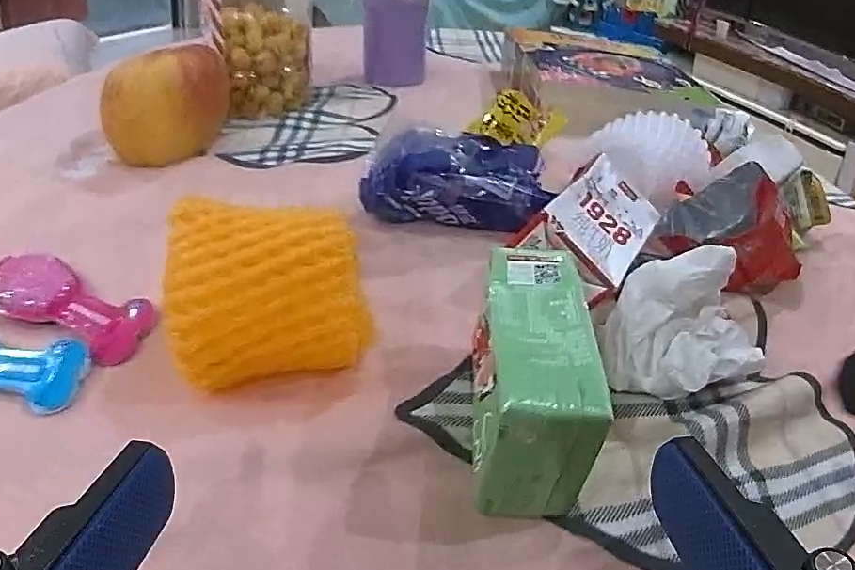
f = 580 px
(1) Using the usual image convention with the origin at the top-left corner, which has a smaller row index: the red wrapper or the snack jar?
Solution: The snack jar
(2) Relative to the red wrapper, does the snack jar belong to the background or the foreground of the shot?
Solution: The background
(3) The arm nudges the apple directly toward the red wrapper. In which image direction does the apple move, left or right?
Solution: Right
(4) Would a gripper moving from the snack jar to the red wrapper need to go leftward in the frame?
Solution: No
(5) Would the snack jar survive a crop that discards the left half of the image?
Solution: No
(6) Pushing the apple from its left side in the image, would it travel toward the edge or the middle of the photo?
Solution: The middle
